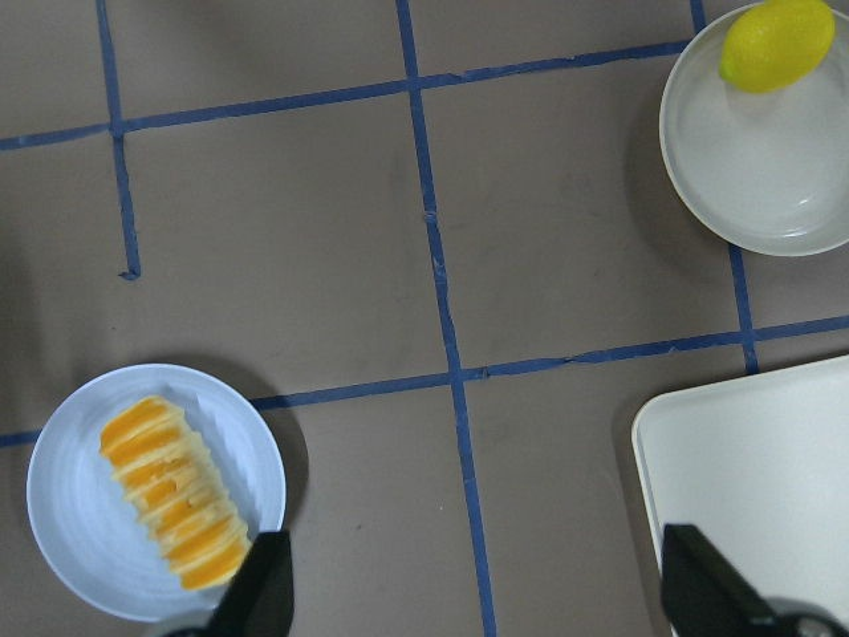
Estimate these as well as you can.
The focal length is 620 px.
Operator: In the photo, does the bread near x=173, y=491 appear to the left of the hand?
Robot: yes
Operator: Given the gripper's current pointing direction, how far ahead of the fingertips is the bread near x=173, y=491? Report lengths in centimeters. Reply in plain English.
Robot: The bread near x=173, y=491: 28.3 cm.
